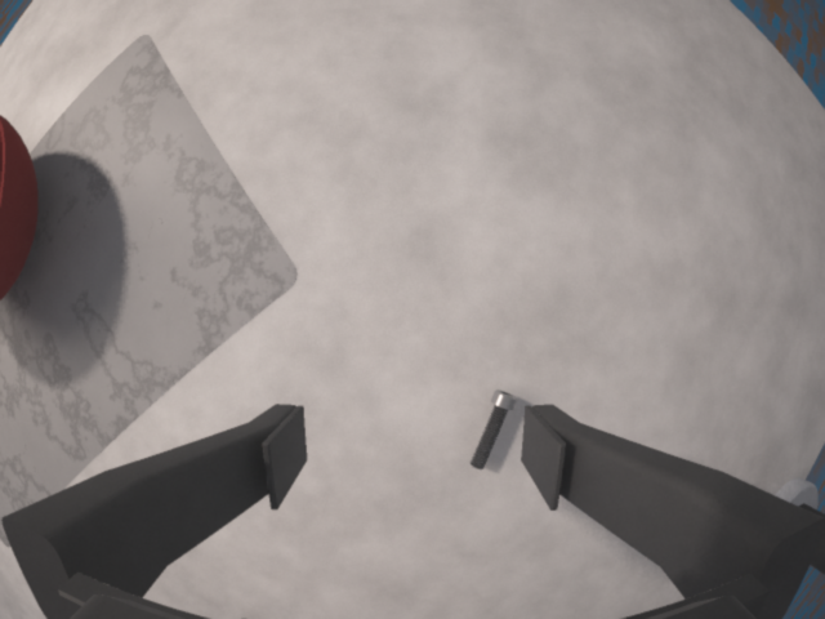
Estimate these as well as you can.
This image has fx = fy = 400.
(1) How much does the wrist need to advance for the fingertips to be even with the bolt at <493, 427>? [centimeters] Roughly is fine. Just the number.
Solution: 10
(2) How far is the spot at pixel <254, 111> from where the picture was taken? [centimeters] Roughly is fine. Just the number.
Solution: 24
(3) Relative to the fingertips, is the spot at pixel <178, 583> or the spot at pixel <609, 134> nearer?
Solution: spot at pixel <609, 134>
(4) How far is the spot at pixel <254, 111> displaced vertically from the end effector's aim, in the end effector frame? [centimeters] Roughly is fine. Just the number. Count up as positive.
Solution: 17
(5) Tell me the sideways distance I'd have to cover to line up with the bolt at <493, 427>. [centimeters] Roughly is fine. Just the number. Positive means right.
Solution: 5
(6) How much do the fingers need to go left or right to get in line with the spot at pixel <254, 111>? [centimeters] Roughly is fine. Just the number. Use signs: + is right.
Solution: -11
